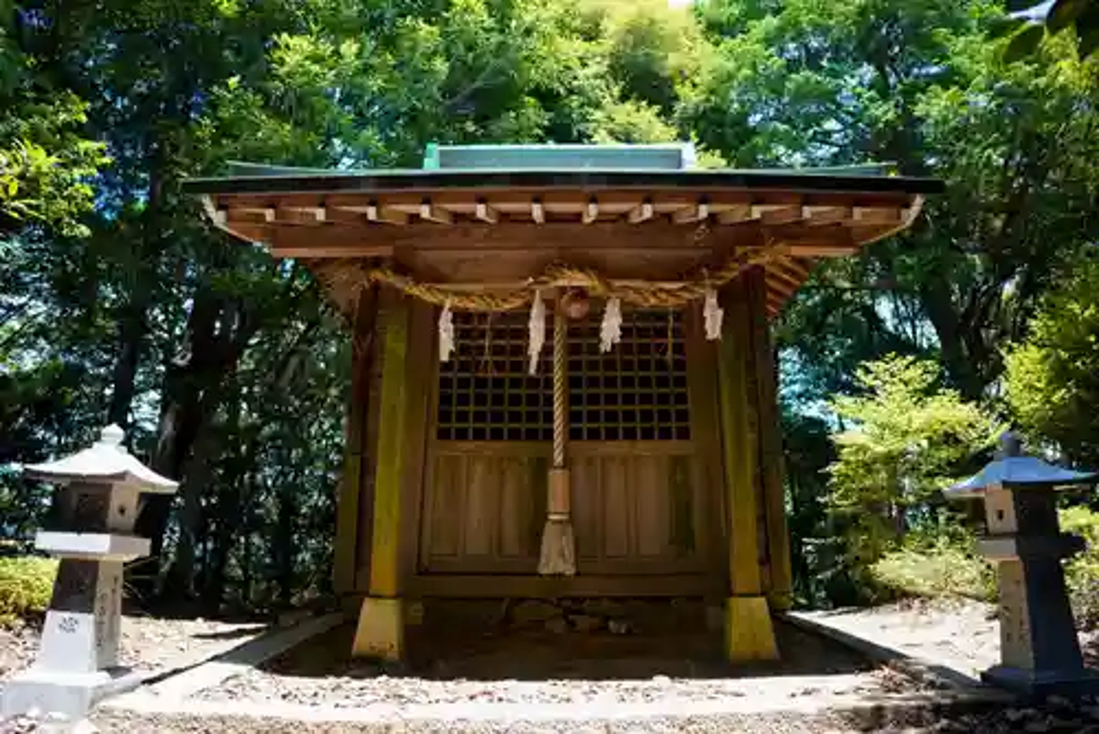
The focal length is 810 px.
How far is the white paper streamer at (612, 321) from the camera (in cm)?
572.7
